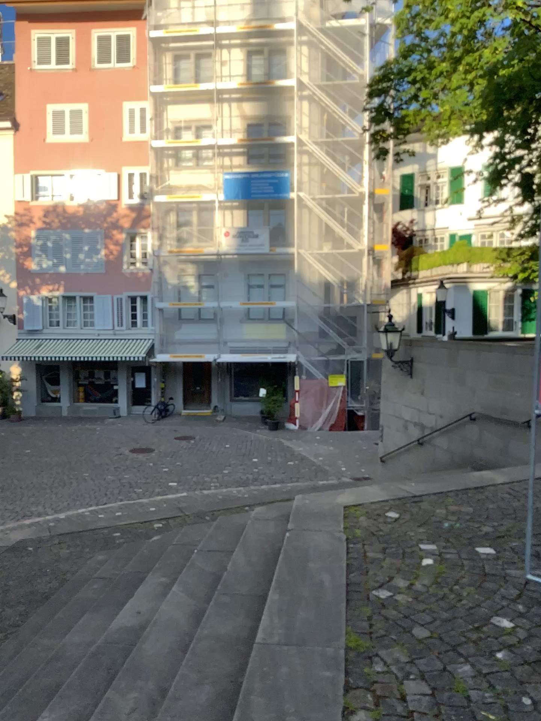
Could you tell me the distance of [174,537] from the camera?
15.9ft

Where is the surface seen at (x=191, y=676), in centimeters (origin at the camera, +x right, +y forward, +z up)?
(-31, 236, -130)

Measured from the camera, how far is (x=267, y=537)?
12.7 ft

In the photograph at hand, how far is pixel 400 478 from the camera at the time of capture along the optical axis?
4.86 meters

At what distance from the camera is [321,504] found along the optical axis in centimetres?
424

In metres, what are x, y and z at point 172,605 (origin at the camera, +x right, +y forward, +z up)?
(-0.55, 3.31, -1.42)

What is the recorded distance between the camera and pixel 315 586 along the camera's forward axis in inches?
111

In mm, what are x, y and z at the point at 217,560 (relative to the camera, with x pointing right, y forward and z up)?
(-335, 3762, -1329)

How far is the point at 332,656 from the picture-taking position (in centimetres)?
222

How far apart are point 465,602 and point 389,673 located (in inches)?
28.5

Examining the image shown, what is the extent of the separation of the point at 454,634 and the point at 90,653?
1889 millimetres

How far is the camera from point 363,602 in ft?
8.85

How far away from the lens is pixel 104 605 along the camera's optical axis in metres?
3.86

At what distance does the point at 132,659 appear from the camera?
2.76 m
